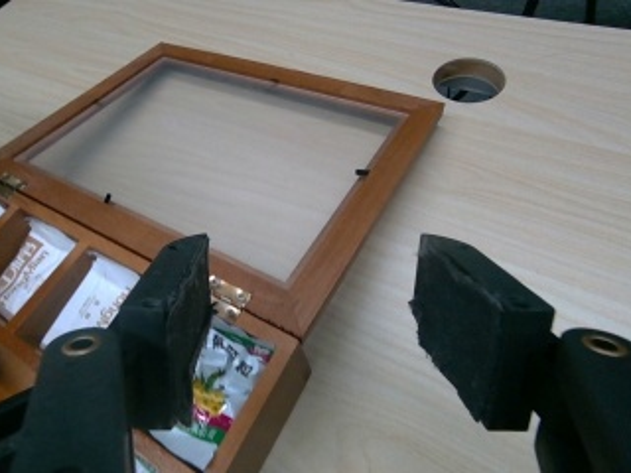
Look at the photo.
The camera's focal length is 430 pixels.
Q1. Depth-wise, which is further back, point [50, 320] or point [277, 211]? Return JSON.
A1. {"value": "point [277, 211]"}

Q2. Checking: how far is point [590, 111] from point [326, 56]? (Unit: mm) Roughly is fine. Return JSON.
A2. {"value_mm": 194}

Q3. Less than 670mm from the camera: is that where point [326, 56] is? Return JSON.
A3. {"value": true}

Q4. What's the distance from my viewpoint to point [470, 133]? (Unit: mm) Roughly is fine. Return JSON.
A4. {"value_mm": 298}

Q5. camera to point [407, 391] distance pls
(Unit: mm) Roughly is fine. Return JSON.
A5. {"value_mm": 215}

